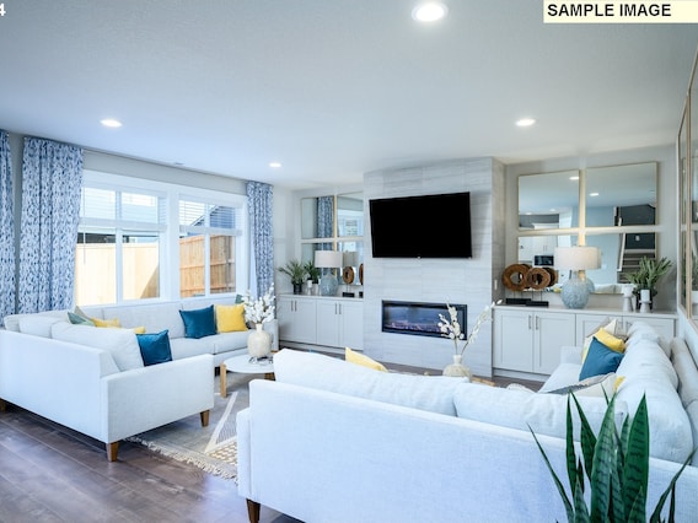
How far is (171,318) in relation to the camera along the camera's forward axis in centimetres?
528

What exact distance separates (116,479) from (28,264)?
2.55 metres

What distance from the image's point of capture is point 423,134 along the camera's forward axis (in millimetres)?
4159

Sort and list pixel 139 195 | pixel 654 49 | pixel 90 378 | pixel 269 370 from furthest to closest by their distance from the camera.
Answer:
pixel 139 195, pixel 269 370, pixel 90 378, pixel 654 49

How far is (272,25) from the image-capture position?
7.28 ft

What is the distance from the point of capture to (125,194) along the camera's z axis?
5.24 meters

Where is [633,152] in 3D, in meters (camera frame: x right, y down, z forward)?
(3.13, -1.20, 4.87)

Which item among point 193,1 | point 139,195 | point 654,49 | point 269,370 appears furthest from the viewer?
point 139,195

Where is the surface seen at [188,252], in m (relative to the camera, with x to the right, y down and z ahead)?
(-2.22, -0.13, 6.02)

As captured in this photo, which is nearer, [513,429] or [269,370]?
[513,429]

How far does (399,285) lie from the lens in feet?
19.2

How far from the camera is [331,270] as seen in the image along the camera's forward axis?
706 cm

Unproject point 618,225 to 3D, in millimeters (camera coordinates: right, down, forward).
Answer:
(3033, -408, 4974)

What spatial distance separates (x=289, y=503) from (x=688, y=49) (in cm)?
323

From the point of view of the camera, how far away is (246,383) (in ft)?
15.9

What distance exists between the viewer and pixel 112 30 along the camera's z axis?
2252 mm

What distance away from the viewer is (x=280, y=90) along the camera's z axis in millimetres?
3066

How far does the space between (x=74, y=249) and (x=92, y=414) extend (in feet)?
7.20

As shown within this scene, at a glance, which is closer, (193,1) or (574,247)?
(193,1)

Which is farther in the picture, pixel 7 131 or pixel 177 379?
pixel 7 131

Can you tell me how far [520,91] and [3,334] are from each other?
4668 mm

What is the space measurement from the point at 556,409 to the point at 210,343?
4191 mm

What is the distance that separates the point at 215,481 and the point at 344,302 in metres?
3.93
